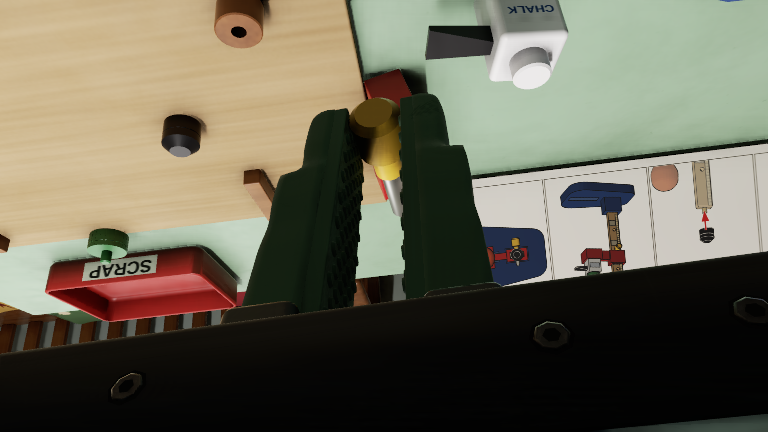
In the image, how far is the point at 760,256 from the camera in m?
0.06

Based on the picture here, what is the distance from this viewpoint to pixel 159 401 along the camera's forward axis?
63 millimetres

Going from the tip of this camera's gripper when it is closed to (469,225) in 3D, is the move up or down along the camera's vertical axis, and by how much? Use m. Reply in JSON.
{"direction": "down", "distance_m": 0.025}

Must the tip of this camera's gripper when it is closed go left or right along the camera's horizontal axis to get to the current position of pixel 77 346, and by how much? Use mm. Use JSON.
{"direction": "left", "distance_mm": 41}

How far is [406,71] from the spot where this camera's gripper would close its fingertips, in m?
0.18

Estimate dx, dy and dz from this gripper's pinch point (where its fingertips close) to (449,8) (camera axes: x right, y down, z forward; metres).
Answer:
(0.035, -0.084, 0.128)

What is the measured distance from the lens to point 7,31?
25.9 centimetres

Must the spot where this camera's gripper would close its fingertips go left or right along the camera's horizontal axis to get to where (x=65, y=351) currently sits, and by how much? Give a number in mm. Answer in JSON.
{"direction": "left", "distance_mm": 42}

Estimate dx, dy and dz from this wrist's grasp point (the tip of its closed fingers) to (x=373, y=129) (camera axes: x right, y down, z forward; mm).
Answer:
(-2, 1, -13)

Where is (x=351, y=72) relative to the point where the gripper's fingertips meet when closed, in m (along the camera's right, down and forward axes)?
(-0.017, -0.058, 0.153)

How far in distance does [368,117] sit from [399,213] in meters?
0.04

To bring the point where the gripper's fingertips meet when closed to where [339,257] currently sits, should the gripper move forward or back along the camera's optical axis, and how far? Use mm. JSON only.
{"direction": "back", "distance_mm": 43}

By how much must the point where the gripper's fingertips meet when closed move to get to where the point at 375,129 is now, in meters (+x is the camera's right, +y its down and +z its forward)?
(-0.001, 0.001, -0.013)

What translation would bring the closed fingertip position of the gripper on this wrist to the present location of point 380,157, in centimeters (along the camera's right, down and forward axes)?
(0.0, 0.7, -0.6)

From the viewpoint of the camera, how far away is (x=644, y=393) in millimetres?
52

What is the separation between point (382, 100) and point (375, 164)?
1.7cm

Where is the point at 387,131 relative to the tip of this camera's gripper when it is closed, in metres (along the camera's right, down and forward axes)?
(0.002, 0.001, -0.013)

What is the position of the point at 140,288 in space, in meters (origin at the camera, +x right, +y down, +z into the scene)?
(-0.263, 0.078, 0.585)

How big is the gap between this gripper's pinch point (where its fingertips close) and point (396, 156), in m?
0.009
